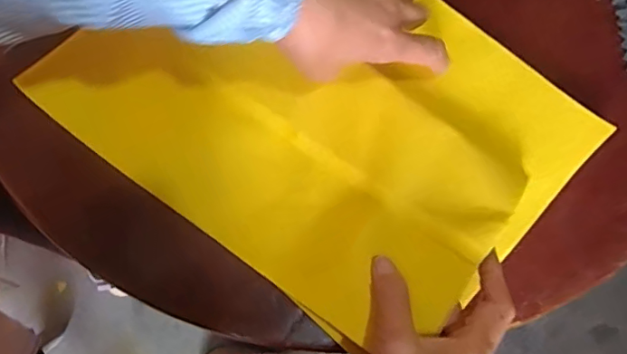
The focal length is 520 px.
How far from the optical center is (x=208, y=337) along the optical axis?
884 millimetres

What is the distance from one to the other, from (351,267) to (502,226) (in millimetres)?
111

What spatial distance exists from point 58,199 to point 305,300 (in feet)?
0.720

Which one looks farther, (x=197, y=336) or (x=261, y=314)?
(x=197, y=336)

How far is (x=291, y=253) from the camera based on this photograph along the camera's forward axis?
388mm

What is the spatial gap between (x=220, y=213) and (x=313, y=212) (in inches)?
2.83

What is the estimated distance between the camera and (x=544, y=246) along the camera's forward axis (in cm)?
43.0

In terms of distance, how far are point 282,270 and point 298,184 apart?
0.215ft

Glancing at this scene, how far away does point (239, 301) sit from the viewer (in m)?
0.415

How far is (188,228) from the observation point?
0.432 meters

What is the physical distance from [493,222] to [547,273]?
0.083 metres

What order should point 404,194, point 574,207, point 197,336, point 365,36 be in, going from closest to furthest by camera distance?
point 365,36 → point 404,194 → point 574,207 → point 197,336

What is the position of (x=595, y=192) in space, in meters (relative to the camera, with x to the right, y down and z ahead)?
(0.226, 0.012, 0.439)

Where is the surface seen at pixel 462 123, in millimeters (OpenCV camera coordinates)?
(113, -41, 404)

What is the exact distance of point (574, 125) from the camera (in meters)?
0.425

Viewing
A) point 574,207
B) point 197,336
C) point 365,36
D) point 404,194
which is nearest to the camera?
point 365,36

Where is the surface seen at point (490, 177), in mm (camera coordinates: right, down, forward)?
(129, 0, 394)

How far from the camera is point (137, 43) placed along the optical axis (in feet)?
1.338

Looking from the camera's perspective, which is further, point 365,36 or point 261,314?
point 261,314

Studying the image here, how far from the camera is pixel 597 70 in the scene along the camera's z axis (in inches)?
18.17

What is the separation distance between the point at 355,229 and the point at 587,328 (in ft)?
2.452

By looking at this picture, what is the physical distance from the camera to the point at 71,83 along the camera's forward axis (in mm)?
396

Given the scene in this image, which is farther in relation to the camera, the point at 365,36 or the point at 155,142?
the point at 155,142
